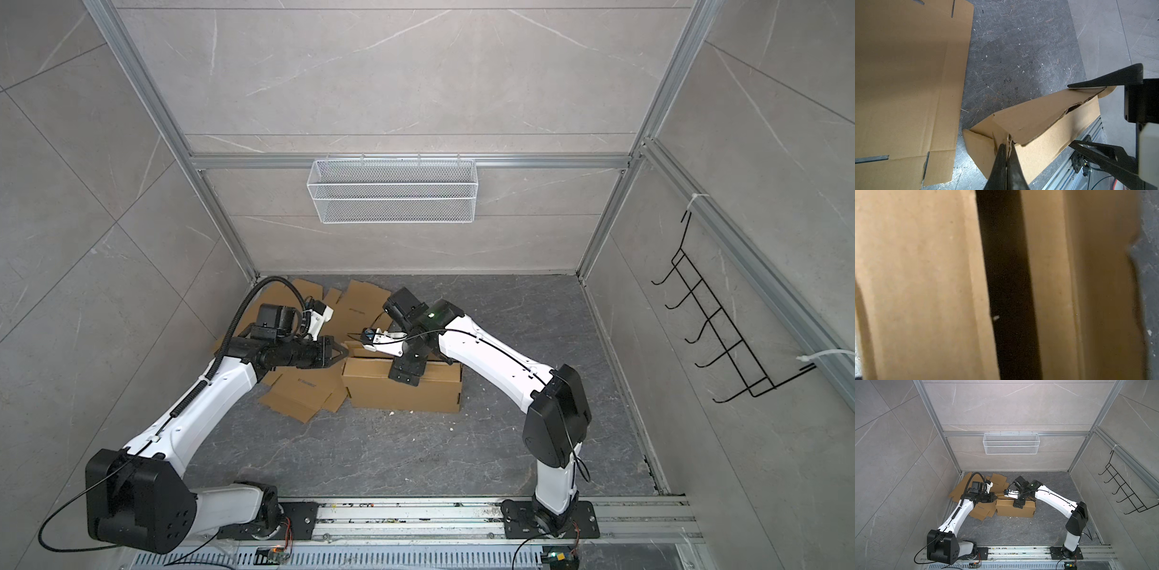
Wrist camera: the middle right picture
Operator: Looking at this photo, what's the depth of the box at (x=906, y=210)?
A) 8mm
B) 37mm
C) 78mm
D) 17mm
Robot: C
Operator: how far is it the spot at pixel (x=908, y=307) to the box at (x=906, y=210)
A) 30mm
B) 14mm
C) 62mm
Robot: A
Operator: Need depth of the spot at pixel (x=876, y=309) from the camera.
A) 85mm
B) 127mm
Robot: A
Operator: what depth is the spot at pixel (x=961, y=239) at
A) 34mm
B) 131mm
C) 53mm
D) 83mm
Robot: D
